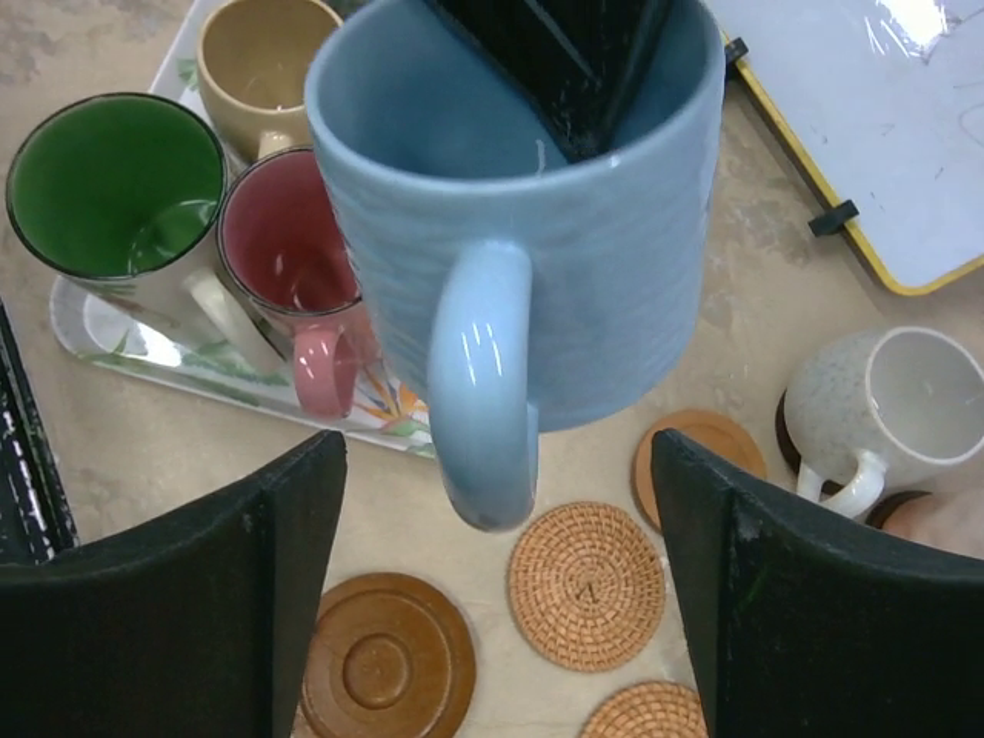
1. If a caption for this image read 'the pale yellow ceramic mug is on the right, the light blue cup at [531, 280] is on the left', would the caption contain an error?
yes
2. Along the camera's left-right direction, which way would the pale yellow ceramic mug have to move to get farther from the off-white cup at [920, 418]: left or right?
left
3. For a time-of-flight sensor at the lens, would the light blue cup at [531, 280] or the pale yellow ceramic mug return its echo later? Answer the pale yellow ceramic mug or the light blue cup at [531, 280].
the pale yellow ceramic mug
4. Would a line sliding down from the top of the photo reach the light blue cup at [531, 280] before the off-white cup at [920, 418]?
yes
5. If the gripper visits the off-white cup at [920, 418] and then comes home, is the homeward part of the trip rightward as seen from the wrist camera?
no
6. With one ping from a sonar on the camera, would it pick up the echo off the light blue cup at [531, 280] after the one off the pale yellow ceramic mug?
no
